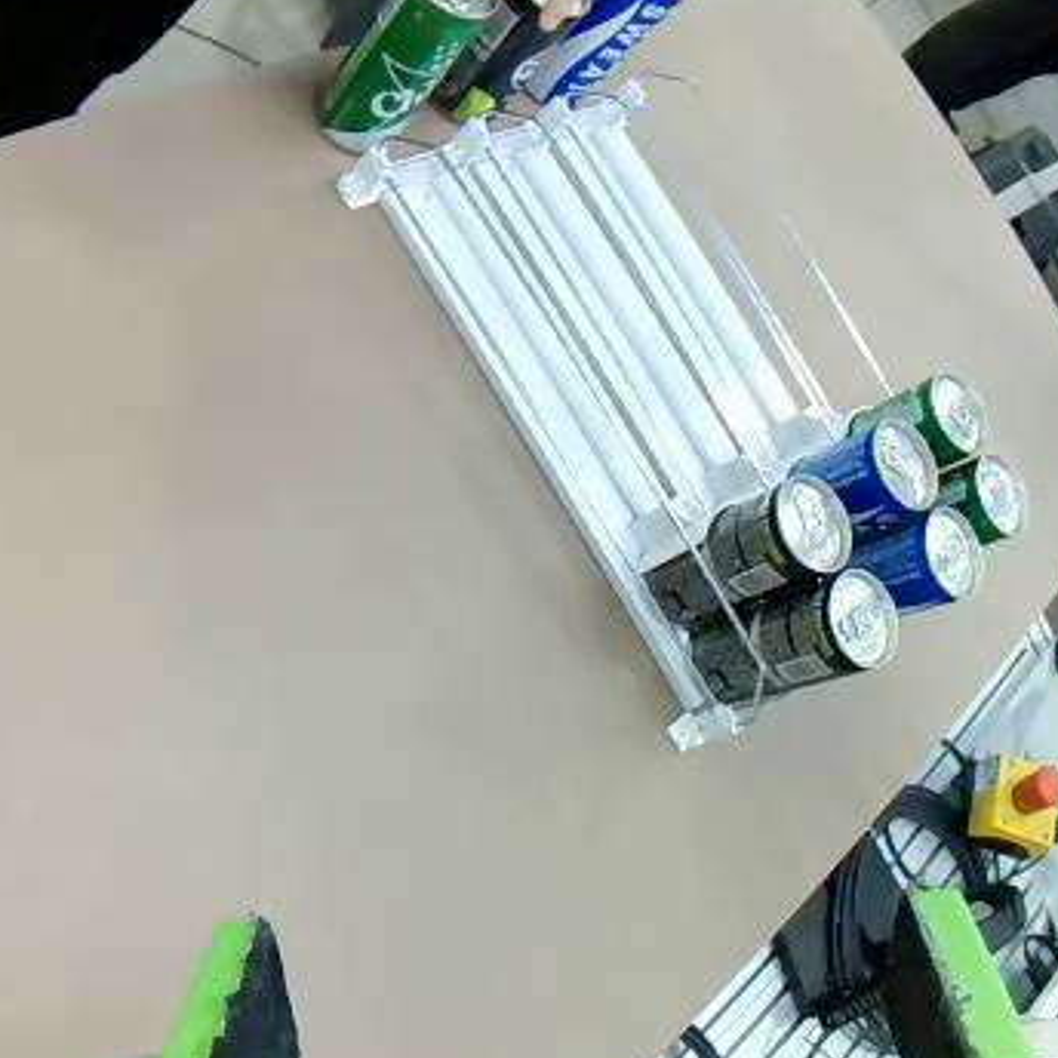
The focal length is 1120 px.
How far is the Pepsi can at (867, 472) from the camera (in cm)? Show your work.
Real size ≈ 5.3 cm
Opposite edges: (849, 435), (893, 523)
Apparent size = √((893 − 849)² + (523 − 435)²) = 98 px
Distance = focal length × real size ÷ apparent size = 1120 × 5.3 ÷ 98 = 60.6 cm
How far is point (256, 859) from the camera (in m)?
0.49
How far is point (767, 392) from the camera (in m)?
0.73
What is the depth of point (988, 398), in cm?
89.4
